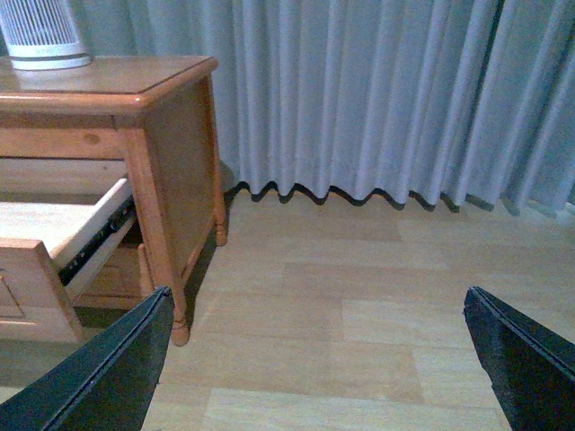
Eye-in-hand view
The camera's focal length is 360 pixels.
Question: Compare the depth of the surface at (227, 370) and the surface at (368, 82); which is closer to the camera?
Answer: The surface at (227, 370)

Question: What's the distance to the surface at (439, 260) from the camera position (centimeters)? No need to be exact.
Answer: 99 centimetres

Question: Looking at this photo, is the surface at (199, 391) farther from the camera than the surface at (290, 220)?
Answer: Nope

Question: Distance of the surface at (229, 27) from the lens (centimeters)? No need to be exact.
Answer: 94 centimetres

